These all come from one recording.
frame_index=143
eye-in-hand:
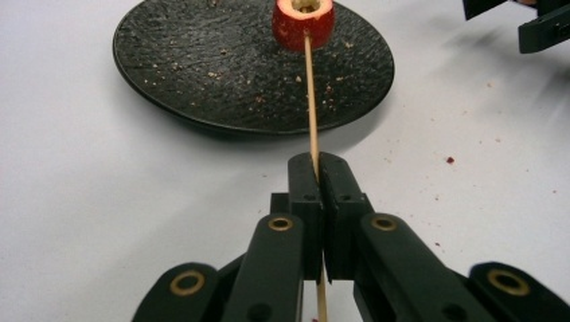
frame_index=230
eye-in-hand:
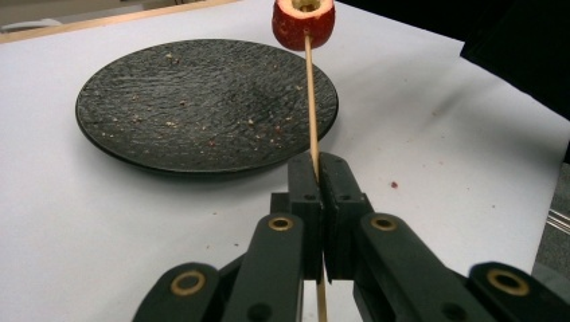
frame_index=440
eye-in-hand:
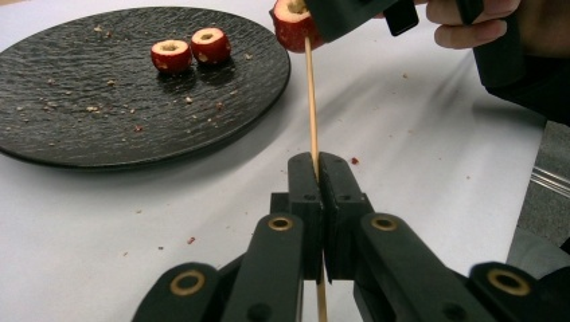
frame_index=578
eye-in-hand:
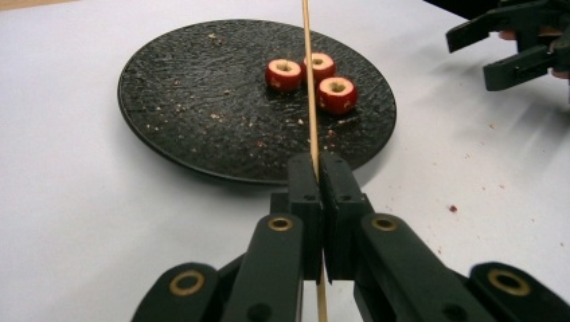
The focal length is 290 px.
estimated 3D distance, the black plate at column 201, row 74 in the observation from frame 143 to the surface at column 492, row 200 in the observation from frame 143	20.8 centimeters
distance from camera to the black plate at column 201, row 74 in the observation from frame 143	20.4 centimeters
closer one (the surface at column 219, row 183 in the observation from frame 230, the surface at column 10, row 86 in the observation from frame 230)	the surface at column 219, row 183 in the observation from frame 230
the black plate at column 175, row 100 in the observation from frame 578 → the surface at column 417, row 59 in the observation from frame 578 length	27.3 centimeters
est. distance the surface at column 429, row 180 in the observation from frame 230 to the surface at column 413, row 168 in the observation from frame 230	1.5 centimeters
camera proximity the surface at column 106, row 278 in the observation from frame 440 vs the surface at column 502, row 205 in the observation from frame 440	the surface at column 106, row 278 in the observation from frame 440
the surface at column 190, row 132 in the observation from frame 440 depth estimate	17.2 centimeters
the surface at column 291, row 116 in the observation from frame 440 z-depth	21.3 centimeters
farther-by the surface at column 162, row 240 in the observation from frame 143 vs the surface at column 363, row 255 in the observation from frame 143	7.2 centimeters
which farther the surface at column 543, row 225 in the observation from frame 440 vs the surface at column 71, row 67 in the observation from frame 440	the surface at column 543, row 225 in the observation from frame 440
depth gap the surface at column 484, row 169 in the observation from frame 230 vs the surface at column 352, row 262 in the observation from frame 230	15.5 centimeters
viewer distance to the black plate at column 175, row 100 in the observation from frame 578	21.0 centimeters
